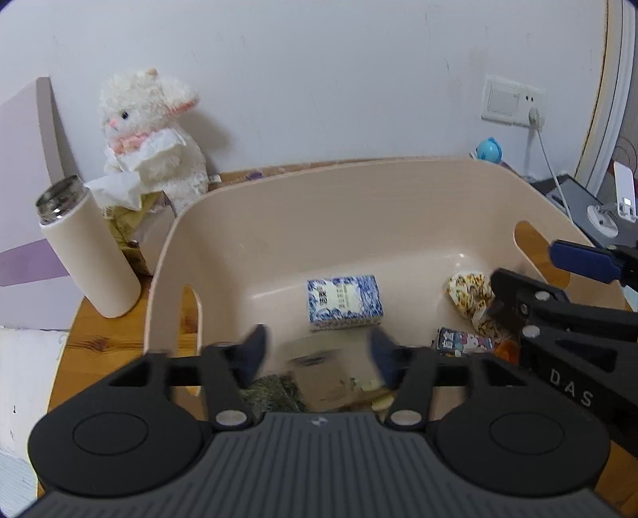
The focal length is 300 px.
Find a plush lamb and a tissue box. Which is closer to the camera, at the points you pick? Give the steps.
Plush lamb: at (140, 105), depth ≈ 29.6 cm
Tissue box: at (339, 303), depth ≈ 25.3 cm
Compare the depths: 25.3 < 29.6
Closer to the camera: tissue box
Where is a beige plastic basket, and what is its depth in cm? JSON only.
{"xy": [410, 222], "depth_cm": 27.9}
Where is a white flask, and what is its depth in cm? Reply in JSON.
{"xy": [74, 227], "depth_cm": 19.7}
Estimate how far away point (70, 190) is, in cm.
19.2
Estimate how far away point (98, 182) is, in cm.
27.1
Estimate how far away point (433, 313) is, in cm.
26.7
